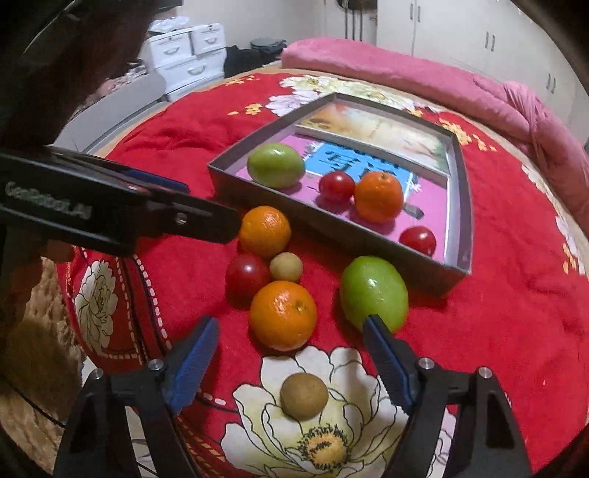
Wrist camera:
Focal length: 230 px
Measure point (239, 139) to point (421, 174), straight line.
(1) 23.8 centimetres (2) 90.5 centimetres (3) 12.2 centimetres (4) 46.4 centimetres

1

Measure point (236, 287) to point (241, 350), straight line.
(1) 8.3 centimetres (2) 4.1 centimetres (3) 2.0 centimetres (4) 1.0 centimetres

2

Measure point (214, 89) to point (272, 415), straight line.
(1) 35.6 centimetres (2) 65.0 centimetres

2

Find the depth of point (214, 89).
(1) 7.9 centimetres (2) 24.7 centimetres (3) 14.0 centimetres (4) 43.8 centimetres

4

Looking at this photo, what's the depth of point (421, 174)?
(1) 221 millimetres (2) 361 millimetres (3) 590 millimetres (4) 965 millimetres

1

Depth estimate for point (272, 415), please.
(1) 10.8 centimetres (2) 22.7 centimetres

1

